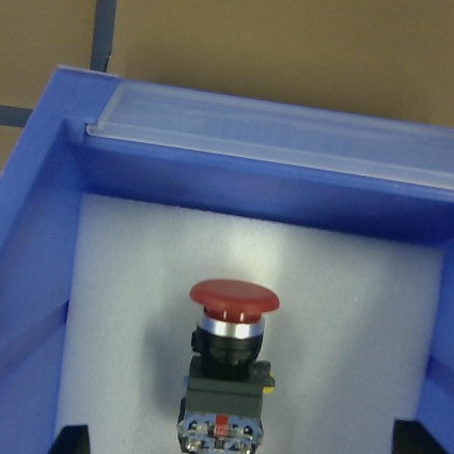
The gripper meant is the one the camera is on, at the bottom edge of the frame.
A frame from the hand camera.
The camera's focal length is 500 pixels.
How far forward until the jaws are level with the red button at (229, 299) (m)? about 0.044 metres
Before grasping the red button at (229, 299), what lateral and vertical alignment move is needed (m)? 0.001 metres to the left / 0.037 metres up
